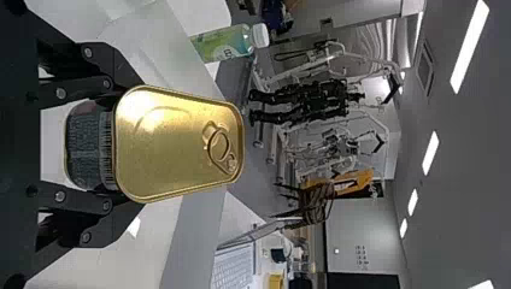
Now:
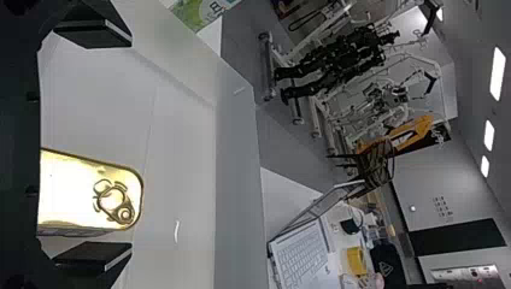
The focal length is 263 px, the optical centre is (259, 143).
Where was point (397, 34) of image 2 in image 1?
[362, 95]
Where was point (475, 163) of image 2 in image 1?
[397, 223]
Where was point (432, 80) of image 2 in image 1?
[380, 142]
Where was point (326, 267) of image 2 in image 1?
[248, 287]
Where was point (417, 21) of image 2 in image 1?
[382, 88]
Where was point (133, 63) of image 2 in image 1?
[147, 76]
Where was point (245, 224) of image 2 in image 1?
[201, 234]
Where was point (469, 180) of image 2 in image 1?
[389, 237]
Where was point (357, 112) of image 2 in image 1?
[312, 151]
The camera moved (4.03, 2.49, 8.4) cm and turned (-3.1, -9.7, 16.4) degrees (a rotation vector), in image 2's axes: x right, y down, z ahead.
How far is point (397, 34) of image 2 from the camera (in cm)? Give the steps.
Same point in image 1: (362, 95)
Lens distortion: small
Corrected for the turn = (362, 95) rotated by (3.1, 9.7, -16.4) degrees = (397, 39)
Parallax in y = 39 - 34 = 5 px, too small to triangulate
Depth by eye ≈ 248.0 cm
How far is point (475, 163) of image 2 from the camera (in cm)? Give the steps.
Same point in image 1: (397, 223)
Lens distortion: small
Corrected for the turn = (397, 223) rotated by (3.1, 9.7, -16.4) degrees = (475, 163)
Parallax in x = 475 - 475 = 0 px, too small to triangulate
Depth by eye ≈ 586.6 cm
